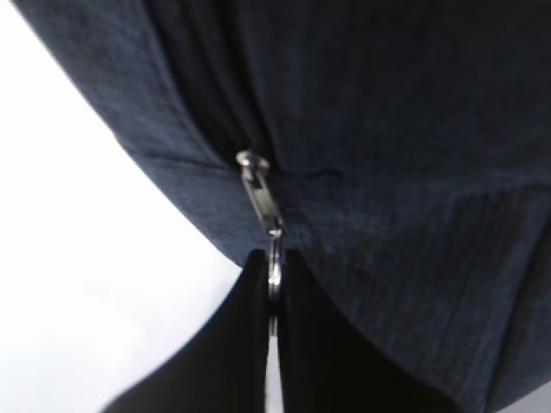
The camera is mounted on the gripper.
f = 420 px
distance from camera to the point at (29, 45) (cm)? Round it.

33

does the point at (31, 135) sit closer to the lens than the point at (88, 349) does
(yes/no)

no

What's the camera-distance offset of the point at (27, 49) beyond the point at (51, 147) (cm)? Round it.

8

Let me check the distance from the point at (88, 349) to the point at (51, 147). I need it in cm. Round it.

13

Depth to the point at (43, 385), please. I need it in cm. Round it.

17

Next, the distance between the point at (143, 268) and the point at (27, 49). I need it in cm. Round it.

24

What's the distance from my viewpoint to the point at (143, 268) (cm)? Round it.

18

